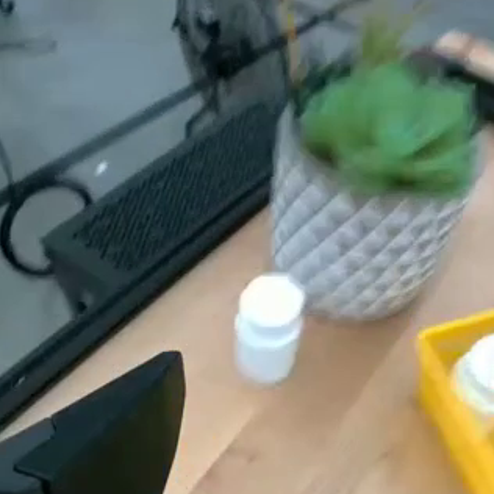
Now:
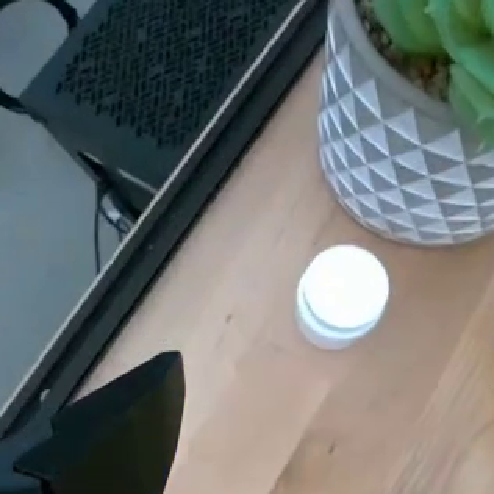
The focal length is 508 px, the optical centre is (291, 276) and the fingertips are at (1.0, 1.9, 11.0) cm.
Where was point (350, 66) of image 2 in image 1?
[304, 170]
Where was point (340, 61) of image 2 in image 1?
[295, 170]
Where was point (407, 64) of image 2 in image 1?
[328, 160]
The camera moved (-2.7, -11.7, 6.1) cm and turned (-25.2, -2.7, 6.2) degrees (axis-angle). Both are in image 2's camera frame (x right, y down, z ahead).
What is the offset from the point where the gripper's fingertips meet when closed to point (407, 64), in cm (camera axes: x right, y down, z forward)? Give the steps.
Match in image 1: (328, 160)
Lens distortion: small
With the camera's turn undone = (328, 160) rotated by (25.2, 2.7, -6.2) degrees = (334, -129)
Shift in y = -129 − 64 = -193 px
Pixels from centre = -129 − 276 = -405 px
Depth = (focal length × move down − pixels from centre × move ahead) / shift = (508 × (-11.7) − (-405) × 6.1) / (-193) = (-5943.6 − (-2470.5)) / (-193) = -3473.1 / (-193) = 18.0 cm
Right of the camera = (x − centre x) × depth / focal length = (407 − 291) × 18.0 / 508 = 4.1 cm
Down from the camera = (y − centre y) × depth / focal length = (64 − 276) × 18.0 / 508 = -7.5 cm
Offset = (right, down, depth) − fingertips = (4.1, -7.5, 18.0) − (1.0, 1.9, 11.0) = (3.1, -9.4, 7.0) cm
Is that point where the fingertips would close? no
